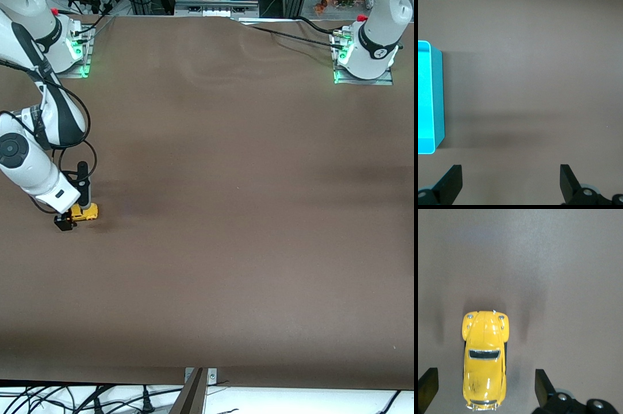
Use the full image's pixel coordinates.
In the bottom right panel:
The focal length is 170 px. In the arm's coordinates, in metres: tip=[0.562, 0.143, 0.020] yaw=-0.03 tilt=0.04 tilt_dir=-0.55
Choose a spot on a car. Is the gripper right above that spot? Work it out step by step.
Car: pixel (484, 358)
Spot straight below the gripper: (488, 372)
Error right in the picture ≈ -0.002 m
Error up in the picture ≈ 0.020 m
Picture right, in the arm's axes = (cos(yaw), sin(yaw)) = (cos(-0.03), sin(-0.03)) = (1.000, -0.030)
Picture up, in the arm's axes = (-sin(yaw), cos(yaw)) = (0.030, 1.000)
Move = error right * picture right + error up * picture up = -0.002 * (1.000, -0.030) + 0.020 * (0.030, 1.000) = (-0.001, 0.020) m
New position = tip + move = (0.562, 0.143) + (-0.001, 0.020) = (0.561, 0.163) m
Length of the move = sqrt((-0.001)^2 + 0.020^2) = 0.02002 m
Lined up (within 0.02 m)? 0.02002 >= 0.02, so no
